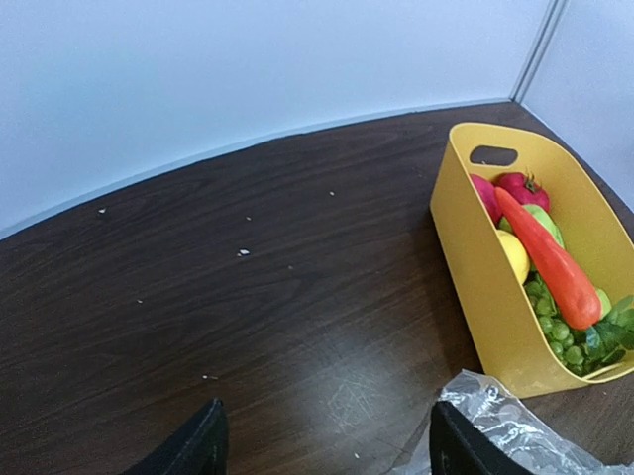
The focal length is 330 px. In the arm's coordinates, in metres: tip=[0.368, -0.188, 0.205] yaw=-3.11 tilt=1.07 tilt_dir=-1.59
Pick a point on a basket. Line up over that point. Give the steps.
Basket: at (511, 345)
Going straight down, the gripper lands at: (305, 447)
Offset right in the image ≈ 0.163 m
Offset up in the image ≈ 0.066 m
Image right, in the arm's axes = (cos(yaw), sin(yaw)) = (cos(-3.11), sin(-3.11)) = (-1.000, -0.032)
Image up, in the arm's axes = (-sin(yaw), cos(yaw)) = (0.032, -1.000)
Move = offset right × image right + offset up × image up = 0.163 × (-1.000, -0.032) + 0.066 × (0.032, -1.000) = (-0.161, -0.071) m
New position = tip + move = (0.368, -0.188) + (-0.161, -0.071) = (0.207, -0.259) m
Length of the move = √((-0.161)² + (-0.071)²) = 0.176 m
Lined up before the move (within 0.02 m)? 0.176 ≥ 0.02, so no
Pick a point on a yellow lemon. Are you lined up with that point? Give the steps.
Yellow lemon: at (520, 257)
Going straight down, the gripper lands at: (305, 447)
Offset right in the image ≈ 0.207 m
Offset up in the image ≈ 0.161 m
Image right, in the arm's axes = (cos(yaw), sin(yaw)) = (cos(-3.11), sin(-3.11)) = (-1.000, -0.032)
Image up, in the arm's axes = (-sin(yaw), cos(yaw)) = (0.032, -1.000)
Move = offset right × image right + offset up × image up = 0.207 × (-1.000, -0.032) + 0.161 × (0.032, -1.000) = (-0.202, -0.168) m
New position = tip + move = (0.368, -0.188) + (-0.202, -0.168) = (0.166, -0.356) m
Length of the move = √((-0.202)² + (-0.168)²) = 0.263 m
Lined up (within 0.02 m)? 0.263 ≥ 0.02, so no
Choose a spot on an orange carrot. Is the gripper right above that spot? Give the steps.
Orange carrot: at (569, 284)
Going straight down, the gripper lands at: (305, 447)
Offset right in the image ≈ 0.243 m
Offset up in the image ≈ 0.118 m
Image right, in the arm's axes = (cos(yaw), sin(yaw)) = (cos(-3.11), sin(-3.11)) = (-1.000, -0.032)
Image up, in the arm's axes = (-sin(yaw), cos(yaw)) = (0.032, -1.000)
Move = offset right × image right + offset up × image up = 0.243 × (-1.000, -0.032) + 0.118 × (0.032, -1.000) = (-0.239, -0.126) m
New position = tip + move = (0.368, -0.188) + (-0.239, -0.126) = (0.129, -0.314) m
Length of the move = √((-0.239)² + (-0.126)²) = 0.270 m
Lined up (within 0.02 m)? 0.270 ≥ 0.02, so no
